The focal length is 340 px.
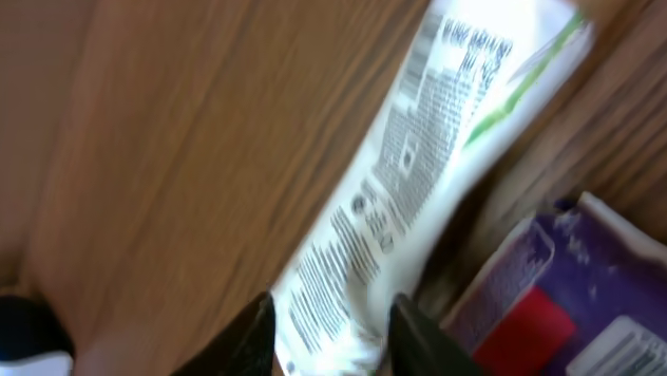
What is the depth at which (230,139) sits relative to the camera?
0.211m

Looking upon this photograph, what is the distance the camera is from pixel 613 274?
0.248ft

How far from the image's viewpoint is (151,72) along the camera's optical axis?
249 millimetres

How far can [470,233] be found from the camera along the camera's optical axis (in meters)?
0.143

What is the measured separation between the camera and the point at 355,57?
16.5 cm

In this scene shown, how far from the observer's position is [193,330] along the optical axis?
9.49 inches

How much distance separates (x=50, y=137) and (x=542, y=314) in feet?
1.411

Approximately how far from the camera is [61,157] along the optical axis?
1.084ft

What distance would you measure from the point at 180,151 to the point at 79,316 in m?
0.228

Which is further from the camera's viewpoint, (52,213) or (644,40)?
(52,213)

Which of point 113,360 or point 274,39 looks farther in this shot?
point 113,360

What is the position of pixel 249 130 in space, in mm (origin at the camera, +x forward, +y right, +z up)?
(203, -50, 34)

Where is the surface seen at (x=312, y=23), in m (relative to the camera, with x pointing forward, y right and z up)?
(0.176, -0.011, 0.085)

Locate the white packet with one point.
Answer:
(418, 177)

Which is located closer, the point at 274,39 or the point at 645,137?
the point at 645,137

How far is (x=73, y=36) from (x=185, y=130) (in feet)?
0.559

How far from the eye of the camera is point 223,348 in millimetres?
63

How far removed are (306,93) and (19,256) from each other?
44.3 cm
